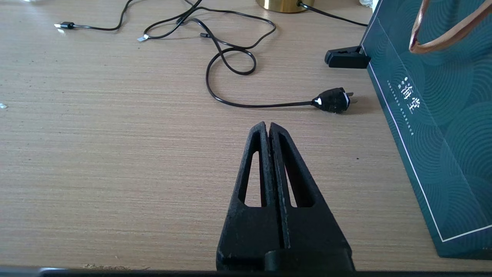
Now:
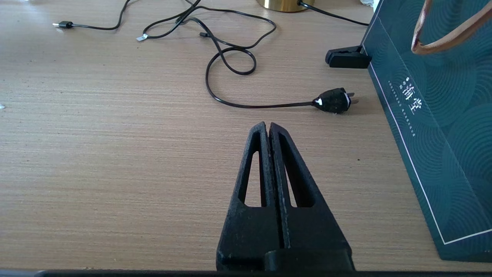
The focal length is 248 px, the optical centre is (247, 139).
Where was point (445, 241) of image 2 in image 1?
[443, 239]
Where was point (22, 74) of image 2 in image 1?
[24, 74]
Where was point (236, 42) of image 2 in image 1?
[236, 42]
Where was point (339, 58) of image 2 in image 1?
[338, 58]
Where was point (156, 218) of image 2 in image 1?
[156, 216]
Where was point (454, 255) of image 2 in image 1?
[452, 252]
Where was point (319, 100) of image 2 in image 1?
[318, 100]
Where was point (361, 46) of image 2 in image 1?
[360, 46]
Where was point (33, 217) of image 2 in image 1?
[35, 215]
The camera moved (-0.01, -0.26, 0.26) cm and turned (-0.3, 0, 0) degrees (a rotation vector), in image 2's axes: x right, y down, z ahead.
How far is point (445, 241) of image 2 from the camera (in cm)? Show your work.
In image 1: (443, 239)
Lens distortion: small
With the camera's turn undone = (443, 239) rotated by (0.3, 0, 0) degrees = (443, 237)
Parallax in y = 237 - 241 = -4 px, too small to triangulate
Depth by eye ≈ 23.5 cm
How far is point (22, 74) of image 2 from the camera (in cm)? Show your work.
In image 1: (24, 74)
Lens distortion: small
With the camera's turn undone = (24, 74) rotated by (0.3, 0, 0) degrees = (24, 73)
Parallax in x = 24 - 22 = 2 px, too small to triangulate
Depth by eye ≈ 36.5 cm
